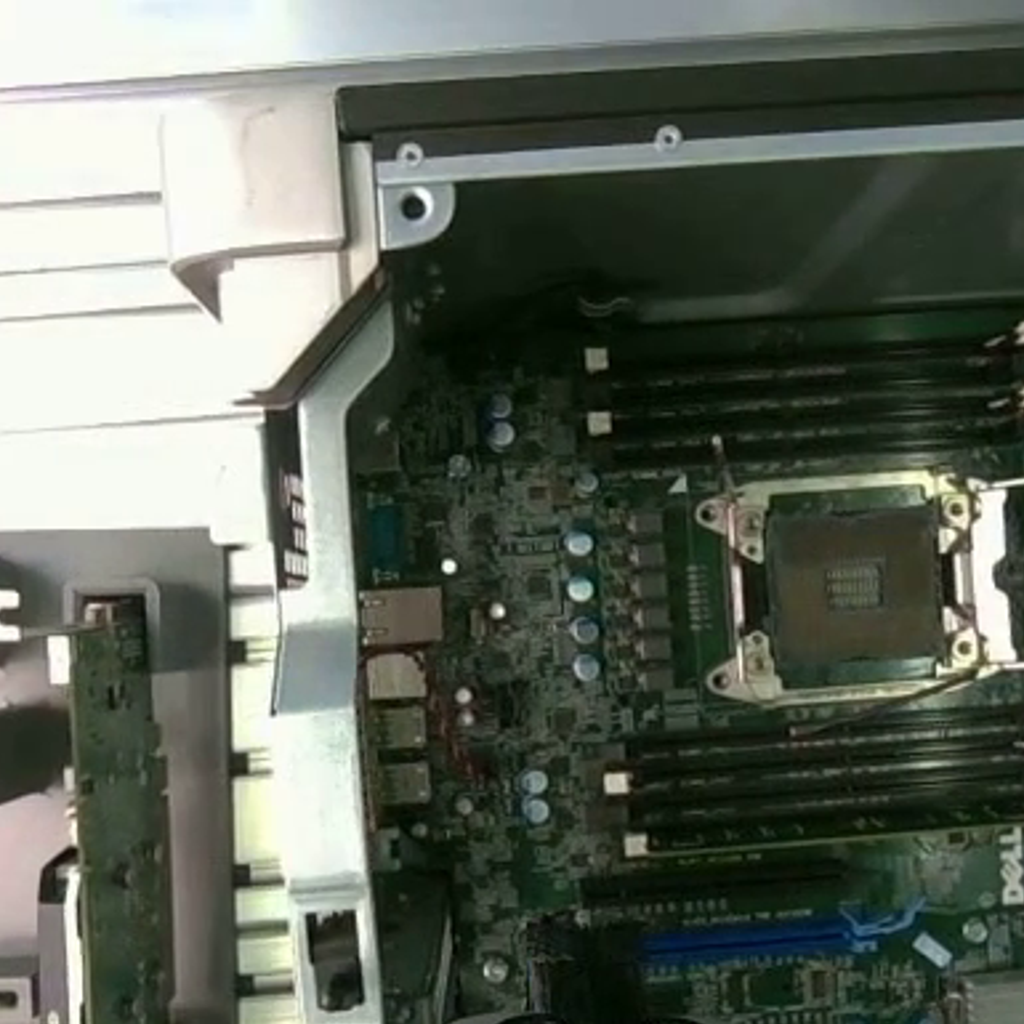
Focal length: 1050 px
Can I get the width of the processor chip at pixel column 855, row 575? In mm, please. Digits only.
57

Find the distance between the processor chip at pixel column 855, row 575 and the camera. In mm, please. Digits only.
350

